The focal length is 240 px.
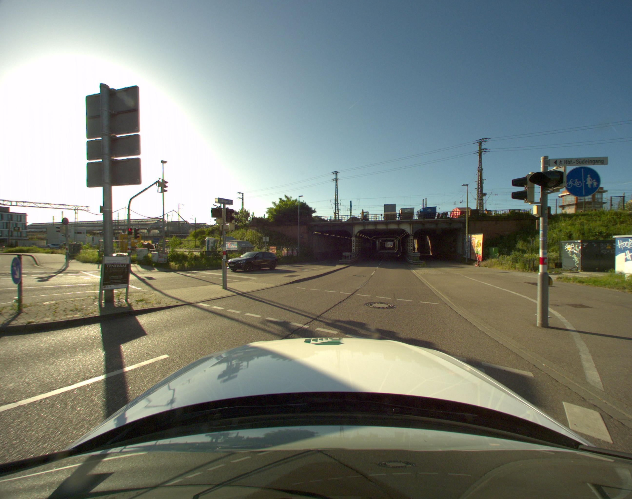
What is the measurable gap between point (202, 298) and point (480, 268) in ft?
65.1

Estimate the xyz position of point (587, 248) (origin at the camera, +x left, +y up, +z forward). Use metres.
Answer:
(-15.25, -0.02, 13.51)

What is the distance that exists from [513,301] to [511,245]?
950 inches

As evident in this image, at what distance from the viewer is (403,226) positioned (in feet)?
106

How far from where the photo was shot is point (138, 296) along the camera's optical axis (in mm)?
7590

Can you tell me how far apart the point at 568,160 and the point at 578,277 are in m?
10.3

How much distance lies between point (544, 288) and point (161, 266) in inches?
931

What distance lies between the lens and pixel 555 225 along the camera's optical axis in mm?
24717

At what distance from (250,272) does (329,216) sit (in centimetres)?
1894

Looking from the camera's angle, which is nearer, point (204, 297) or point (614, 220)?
point (204, 297)

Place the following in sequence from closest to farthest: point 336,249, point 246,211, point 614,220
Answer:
point 614,220 < point 336,249 < point 246,211

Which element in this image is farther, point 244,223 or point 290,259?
point 244,223

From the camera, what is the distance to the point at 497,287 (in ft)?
30.7

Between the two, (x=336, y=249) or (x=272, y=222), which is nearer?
(x=272, y=222)

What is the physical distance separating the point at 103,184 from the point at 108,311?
135 inches

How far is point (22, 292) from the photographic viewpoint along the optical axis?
326 inches

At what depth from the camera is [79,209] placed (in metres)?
26.3

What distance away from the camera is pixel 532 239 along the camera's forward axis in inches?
907

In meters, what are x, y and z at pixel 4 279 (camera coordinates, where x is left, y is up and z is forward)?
(16.57, -1.60, 12.39)

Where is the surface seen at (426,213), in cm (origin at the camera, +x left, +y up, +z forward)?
(-1431, 460, 3205)

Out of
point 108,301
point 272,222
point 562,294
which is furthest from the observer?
point 272,222

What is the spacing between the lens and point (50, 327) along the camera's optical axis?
464 cm

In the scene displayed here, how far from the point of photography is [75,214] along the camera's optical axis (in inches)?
1032
